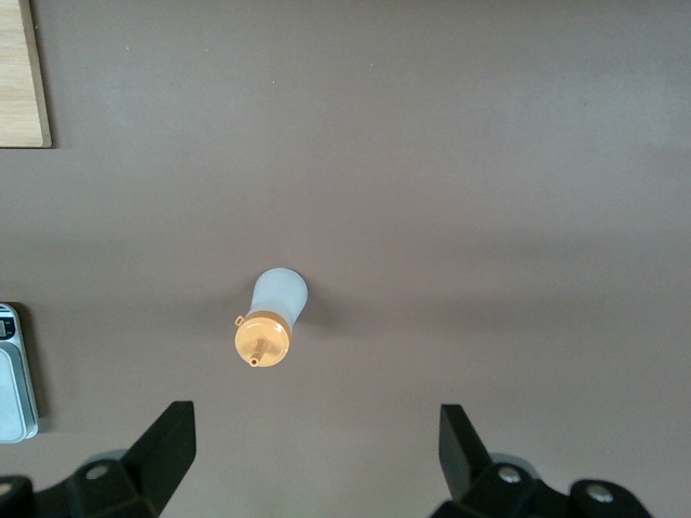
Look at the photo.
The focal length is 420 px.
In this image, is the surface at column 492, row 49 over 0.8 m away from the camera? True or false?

False.

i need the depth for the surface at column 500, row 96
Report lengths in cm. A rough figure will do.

50

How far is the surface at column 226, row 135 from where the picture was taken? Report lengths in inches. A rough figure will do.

20

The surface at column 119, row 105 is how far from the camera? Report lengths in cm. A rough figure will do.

50

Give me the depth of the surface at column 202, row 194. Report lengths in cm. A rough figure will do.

53

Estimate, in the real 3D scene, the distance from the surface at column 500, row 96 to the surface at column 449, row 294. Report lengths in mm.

254

